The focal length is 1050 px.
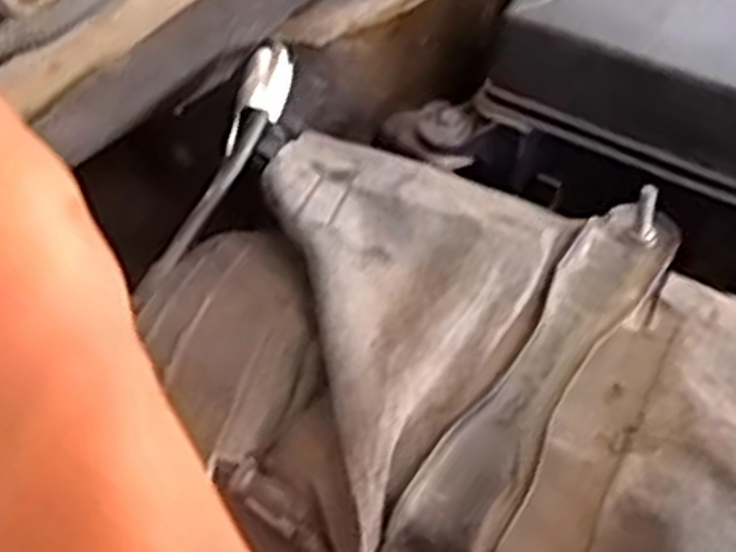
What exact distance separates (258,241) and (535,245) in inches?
4.35

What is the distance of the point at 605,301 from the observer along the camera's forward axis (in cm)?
41.4

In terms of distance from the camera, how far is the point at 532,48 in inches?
18.29

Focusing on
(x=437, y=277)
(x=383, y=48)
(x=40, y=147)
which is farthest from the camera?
(x=383, y=48)

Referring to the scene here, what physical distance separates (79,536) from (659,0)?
35.4 centimetres

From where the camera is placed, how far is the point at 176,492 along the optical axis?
242 mm

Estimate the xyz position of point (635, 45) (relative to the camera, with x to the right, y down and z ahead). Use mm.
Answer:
(115, -100, 448)

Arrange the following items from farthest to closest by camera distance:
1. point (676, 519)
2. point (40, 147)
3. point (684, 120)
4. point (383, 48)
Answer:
point (383, 48) > point (684, 120) > point (676, 519) > point (40, 147)

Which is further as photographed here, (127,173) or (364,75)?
(127,173)

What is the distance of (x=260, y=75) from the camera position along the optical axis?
444 millimetres

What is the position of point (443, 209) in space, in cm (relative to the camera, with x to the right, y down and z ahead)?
(3.1, -2.7, 42.7)

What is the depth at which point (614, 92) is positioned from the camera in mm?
462

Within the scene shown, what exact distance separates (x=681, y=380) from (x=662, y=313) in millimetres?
31

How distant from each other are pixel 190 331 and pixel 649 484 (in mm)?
167

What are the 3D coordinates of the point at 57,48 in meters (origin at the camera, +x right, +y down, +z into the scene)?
(-0.106, -0.078, 0.350)

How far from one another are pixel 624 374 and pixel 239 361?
0.140 m

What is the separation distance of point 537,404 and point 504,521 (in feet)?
0.149

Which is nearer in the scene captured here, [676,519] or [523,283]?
[676,519]

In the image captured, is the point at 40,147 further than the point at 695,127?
No

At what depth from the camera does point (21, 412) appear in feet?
0.783

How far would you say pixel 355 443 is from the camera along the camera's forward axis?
361 millimetres

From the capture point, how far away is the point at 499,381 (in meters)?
0.393

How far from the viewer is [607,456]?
1.218 feet
